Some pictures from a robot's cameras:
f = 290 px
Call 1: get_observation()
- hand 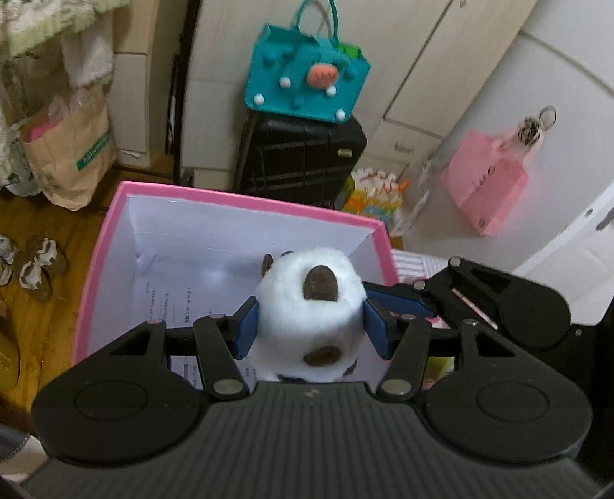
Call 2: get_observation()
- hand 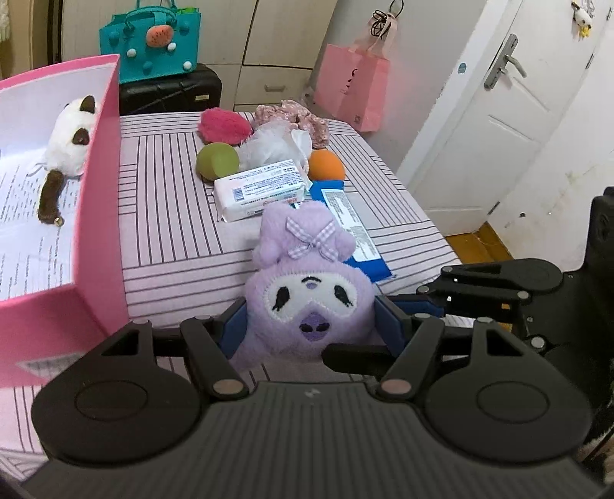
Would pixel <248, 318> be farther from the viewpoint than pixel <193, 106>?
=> nope
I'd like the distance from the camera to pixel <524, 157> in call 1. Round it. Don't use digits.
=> twenty-eight inches
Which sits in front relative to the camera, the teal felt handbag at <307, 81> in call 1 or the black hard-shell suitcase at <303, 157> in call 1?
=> the teal felt handbag
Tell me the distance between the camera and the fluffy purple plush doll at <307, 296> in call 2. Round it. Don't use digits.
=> six inches
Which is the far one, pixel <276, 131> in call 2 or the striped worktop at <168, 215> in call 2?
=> pixel <276, 131> in call 2
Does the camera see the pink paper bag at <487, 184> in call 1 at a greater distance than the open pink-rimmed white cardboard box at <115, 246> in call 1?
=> yep
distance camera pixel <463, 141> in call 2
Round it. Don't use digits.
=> thirty-four inches
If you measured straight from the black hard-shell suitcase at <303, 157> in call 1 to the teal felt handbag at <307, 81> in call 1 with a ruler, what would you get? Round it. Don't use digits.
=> nine inches
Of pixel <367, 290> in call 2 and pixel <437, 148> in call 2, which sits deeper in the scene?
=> pixel <437, 148> in call 2
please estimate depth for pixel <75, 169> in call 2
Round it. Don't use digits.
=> eight inches
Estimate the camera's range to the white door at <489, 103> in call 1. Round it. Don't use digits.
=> thirty-five inches
